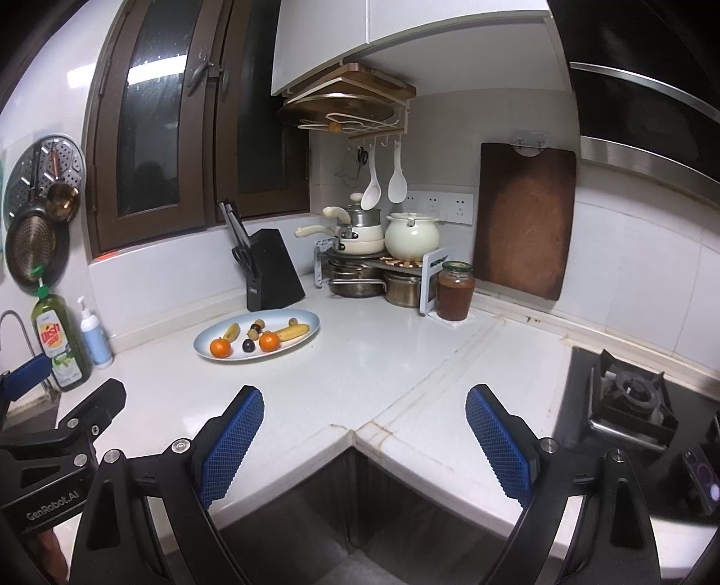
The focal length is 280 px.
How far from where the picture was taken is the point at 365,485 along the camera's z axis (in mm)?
407

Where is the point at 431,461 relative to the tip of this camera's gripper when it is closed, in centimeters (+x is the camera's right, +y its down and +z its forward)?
(8.8, 16.5, 19.2)

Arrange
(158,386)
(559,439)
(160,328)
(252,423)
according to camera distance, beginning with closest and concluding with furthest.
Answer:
1. (252,423)
2. (559,439)
3. (158,386)
4. (160,328)

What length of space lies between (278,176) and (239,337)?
1.849 ft

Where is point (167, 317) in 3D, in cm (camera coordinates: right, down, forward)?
(-54.7, 2.1, 63.0)

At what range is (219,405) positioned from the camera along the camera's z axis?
409 millimetres

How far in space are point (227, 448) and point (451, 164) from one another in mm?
844

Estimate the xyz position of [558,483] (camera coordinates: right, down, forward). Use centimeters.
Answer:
(5.1, 4.6, 4.9)

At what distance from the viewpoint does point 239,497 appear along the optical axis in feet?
0.838

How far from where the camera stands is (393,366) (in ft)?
1.741

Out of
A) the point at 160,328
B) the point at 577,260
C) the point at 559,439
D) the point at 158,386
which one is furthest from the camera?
the point at 160,328

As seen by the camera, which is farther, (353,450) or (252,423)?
(353,450)

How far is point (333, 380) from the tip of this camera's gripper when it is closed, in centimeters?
37.5

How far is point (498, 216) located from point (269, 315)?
664 mm

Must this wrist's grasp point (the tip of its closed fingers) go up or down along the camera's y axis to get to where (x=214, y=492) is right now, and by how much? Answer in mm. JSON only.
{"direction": "down", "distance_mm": 19}

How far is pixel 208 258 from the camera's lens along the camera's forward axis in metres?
0.684

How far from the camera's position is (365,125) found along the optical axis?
665 mm

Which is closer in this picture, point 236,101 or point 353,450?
point 353,450

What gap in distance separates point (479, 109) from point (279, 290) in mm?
781

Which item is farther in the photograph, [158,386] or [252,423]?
[158,386]

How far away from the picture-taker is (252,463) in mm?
310

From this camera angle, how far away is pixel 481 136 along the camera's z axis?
0.613 meters

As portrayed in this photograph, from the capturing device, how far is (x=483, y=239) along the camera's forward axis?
0.698 meters

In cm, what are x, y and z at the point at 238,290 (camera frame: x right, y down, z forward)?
(-37.9, -5.6, 77.9)

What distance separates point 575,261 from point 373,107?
638 mm

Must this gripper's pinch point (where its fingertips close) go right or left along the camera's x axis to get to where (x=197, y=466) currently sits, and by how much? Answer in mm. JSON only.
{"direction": "left", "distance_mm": 49}

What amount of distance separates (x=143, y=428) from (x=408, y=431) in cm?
44.2
